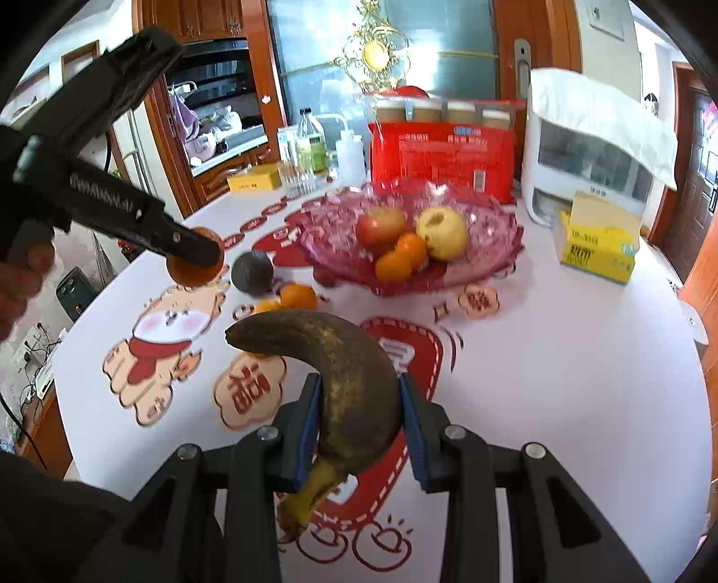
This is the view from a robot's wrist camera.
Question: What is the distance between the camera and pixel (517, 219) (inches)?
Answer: 16.8in.

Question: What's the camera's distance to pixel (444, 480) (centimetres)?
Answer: 6.4cm.

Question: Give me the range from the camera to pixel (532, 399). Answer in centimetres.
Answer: 20.4cm.

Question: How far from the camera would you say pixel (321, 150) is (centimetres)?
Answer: 61.4cm.

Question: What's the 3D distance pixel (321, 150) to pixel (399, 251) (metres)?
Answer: 0.478m.

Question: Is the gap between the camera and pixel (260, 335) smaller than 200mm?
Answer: Yes.

